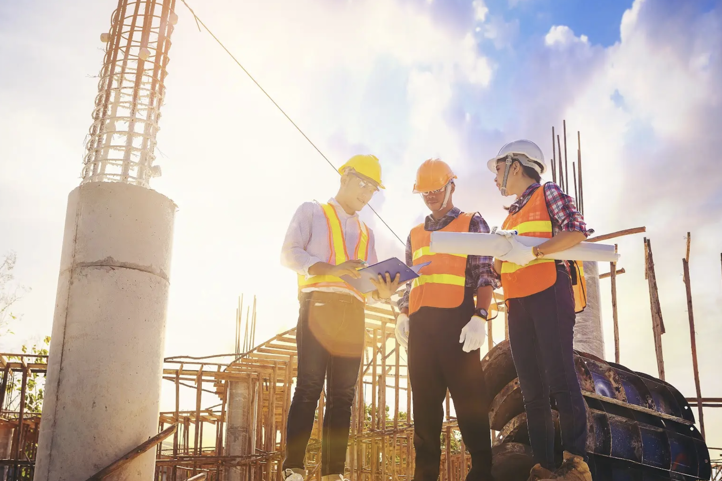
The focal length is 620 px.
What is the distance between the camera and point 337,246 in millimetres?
4624

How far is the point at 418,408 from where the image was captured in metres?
4.18

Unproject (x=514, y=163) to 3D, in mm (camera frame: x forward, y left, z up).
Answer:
(4452, -1102, 555)

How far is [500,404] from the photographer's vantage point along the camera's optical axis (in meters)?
5.35

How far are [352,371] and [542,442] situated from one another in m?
1.33

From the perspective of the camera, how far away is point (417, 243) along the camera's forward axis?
182 inches

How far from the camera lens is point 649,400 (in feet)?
18.7

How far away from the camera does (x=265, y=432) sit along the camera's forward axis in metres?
17.4

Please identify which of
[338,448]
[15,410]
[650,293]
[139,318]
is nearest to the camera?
[338,448]

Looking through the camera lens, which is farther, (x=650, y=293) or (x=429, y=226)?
(x=650, y=293)

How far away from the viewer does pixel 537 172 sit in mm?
4457

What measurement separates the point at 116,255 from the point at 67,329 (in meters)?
0.68

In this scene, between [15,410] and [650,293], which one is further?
[15,410]

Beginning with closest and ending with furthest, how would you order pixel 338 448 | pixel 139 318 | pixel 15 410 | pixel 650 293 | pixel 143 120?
pixel 338 448 → pixel 139 318 → pixel 143 120 → pixel 650 293 → pixel 15 410

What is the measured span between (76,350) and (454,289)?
9.67 feet

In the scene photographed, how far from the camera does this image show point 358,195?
4761 millimetres

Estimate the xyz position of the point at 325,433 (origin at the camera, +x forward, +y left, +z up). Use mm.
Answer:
(4227, 244, -1318)

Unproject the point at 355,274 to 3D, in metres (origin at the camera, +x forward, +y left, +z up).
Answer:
(4.29, 0.04, -0.23)

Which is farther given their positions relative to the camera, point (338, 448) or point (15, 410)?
point (15, 410)

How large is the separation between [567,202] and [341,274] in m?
1.60

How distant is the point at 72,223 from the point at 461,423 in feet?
11.5

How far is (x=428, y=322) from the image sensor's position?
430 cm

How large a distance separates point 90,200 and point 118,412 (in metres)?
1.73
